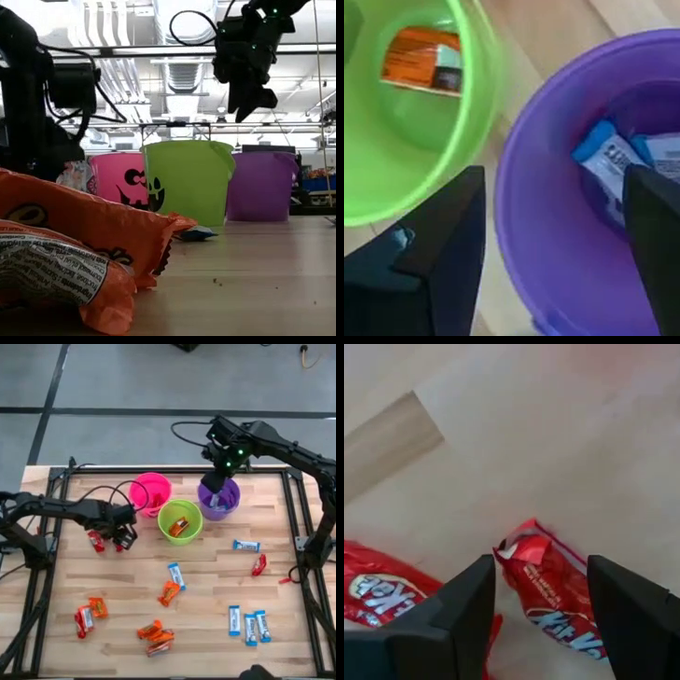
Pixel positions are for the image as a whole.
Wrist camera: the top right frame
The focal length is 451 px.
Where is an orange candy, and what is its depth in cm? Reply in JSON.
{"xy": [423, 60], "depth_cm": 29.8}
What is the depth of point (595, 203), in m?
0.295
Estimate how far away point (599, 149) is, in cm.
28.2
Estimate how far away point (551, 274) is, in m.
0.214
